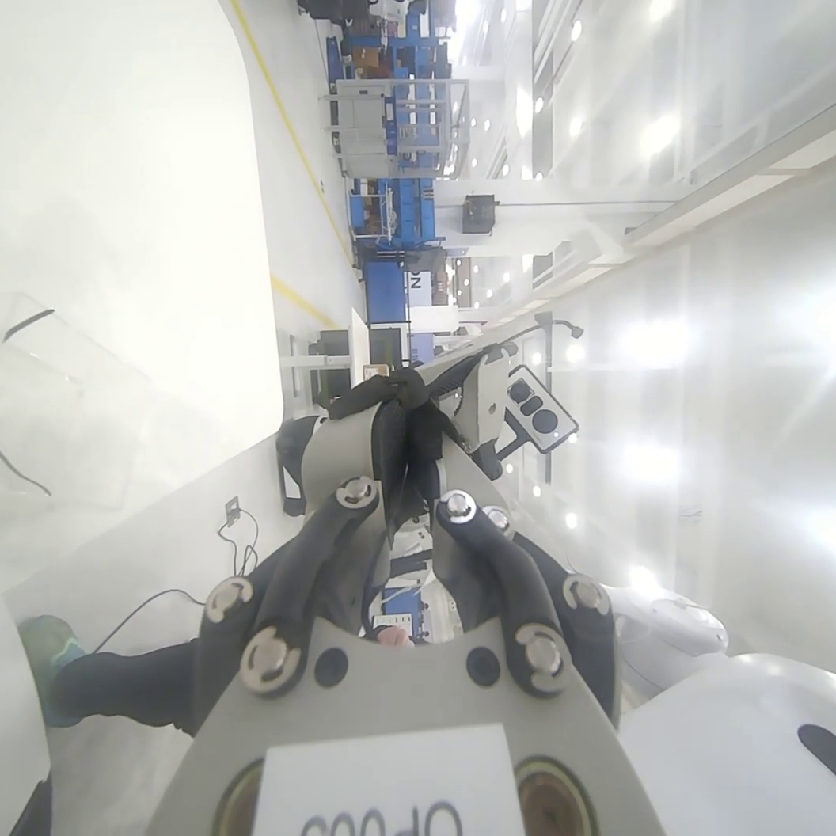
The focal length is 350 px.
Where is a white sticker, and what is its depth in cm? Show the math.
Position in the image: (448, 782)
Opposite edges: (262, 780), (514, 780)
Size in pixels = 514 − 262 = 252 px
Actual size ≈ 3.4 cm
Depth = focal length × actual size / size in pixels = 350 × 3.4 / 252 = 4.7 cm
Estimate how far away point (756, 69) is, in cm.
338.7
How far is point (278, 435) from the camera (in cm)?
237.8
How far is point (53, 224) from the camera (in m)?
0.227
